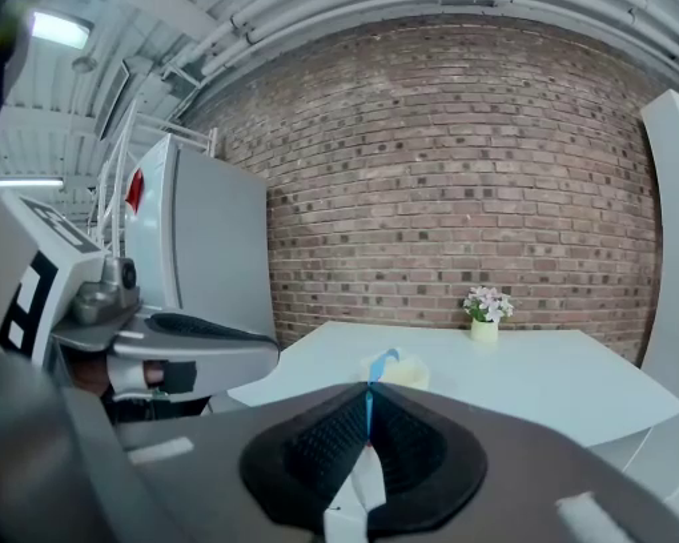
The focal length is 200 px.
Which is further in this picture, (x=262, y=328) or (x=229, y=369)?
(x=262, y=328)

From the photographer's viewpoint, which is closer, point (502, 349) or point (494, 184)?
point (502, 349)

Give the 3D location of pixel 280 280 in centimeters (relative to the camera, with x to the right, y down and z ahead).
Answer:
(-32.9, 4.6, 111.0)

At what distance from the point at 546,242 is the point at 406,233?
601 millimetres

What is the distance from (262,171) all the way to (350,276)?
80.1 centimetres

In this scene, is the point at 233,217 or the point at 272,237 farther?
the point at 272,237

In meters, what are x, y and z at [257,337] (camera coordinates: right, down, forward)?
(-0.058, 0.045, 0.134)

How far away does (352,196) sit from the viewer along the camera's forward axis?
893 millimetres

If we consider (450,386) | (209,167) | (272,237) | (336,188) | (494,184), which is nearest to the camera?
(450,386)

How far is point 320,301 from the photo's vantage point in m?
1.017

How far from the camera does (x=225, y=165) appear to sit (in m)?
0.768

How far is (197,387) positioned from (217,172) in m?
0.900

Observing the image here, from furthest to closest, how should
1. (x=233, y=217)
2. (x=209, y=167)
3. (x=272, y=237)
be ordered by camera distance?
1. (x=272, y=237)
2. (x=233, y=217)
3. (x=209, y=167)

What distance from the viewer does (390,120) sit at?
78.3cm

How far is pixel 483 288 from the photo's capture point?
691mm

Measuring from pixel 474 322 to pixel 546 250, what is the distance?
1.461 ft

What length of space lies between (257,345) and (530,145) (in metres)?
1.101

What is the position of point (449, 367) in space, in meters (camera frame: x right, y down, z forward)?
(0.305, 0.274, 0.477)

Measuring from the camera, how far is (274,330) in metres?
1.085

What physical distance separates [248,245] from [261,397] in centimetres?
68.7

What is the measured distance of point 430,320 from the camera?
795mm

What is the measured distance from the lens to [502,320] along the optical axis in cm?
66.2

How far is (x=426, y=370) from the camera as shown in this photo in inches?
14.22
